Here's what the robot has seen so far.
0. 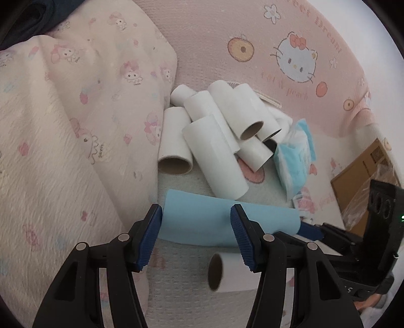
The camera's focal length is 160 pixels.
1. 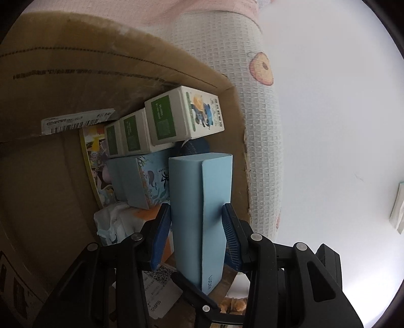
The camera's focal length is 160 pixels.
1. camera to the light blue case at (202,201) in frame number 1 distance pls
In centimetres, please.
10.7 centimetres
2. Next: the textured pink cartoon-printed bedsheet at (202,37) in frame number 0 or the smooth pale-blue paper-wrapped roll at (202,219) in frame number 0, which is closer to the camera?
the smooth pale-blue paper-wrapped roll
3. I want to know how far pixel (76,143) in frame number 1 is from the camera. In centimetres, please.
16.5 centimetres
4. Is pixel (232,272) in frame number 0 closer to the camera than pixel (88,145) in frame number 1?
yes
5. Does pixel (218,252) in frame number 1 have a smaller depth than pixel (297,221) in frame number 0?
yes
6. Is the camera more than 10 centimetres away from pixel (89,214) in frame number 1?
yes
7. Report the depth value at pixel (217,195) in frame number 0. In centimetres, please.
18.0 centimetres
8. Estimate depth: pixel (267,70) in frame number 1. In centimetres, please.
17.9 centimetres
